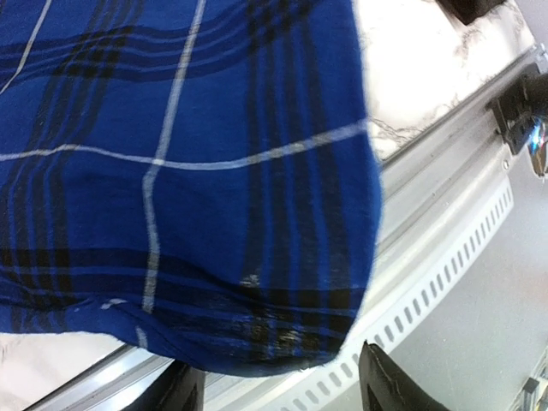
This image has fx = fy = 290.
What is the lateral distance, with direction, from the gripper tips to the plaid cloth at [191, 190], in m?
0.044 m to the left.
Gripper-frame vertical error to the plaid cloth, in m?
0.039 m up.
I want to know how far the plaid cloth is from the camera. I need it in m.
0.137 m.
